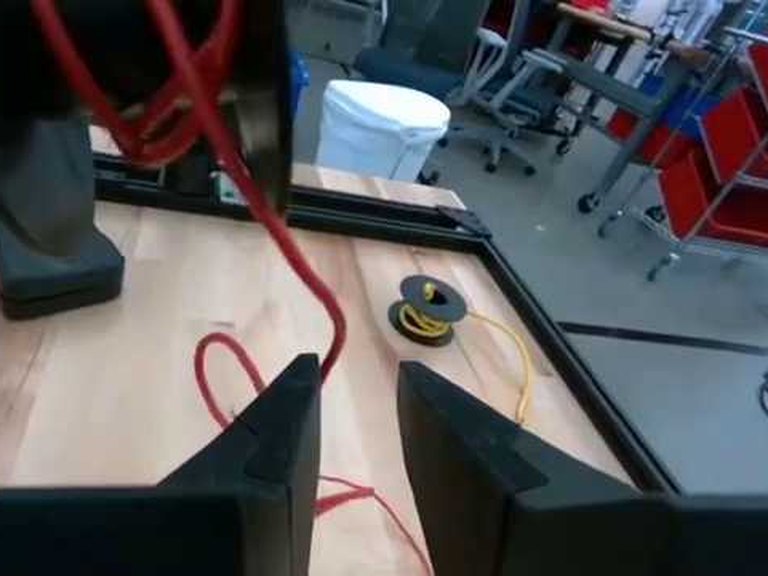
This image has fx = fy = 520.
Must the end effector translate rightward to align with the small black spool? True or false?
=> True.
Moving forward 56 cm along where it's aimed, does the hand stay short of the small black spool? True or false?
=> False.
